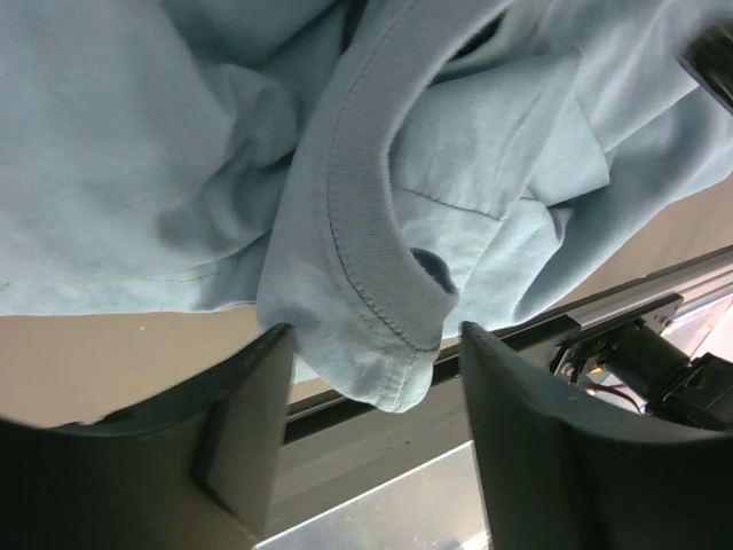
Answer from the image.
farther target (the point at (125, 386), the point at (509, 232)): The point at (125, 386)
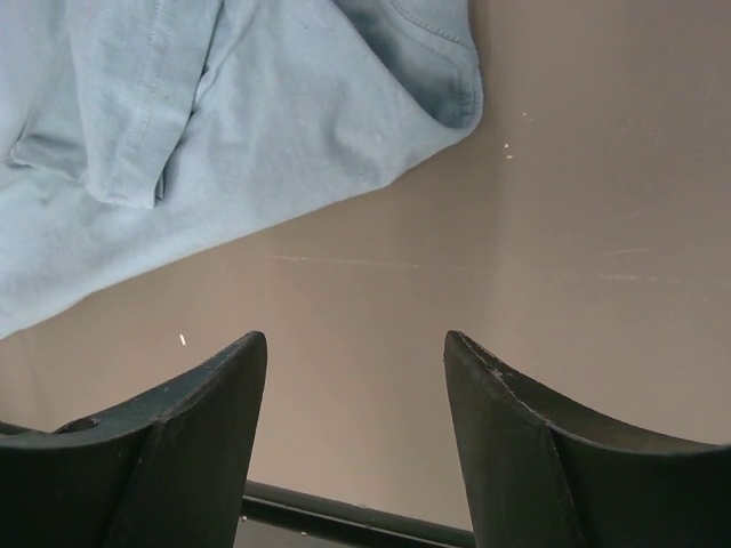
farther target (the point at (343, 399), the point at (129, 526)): The point at (343, 399)
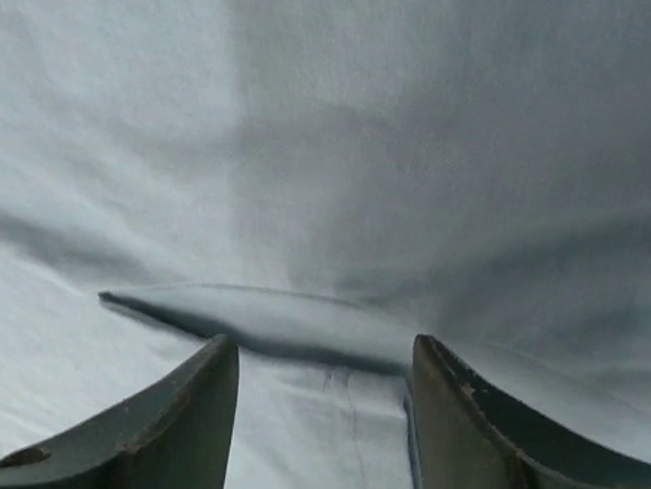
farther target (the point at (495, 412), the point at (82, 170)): The point at (82, 170)
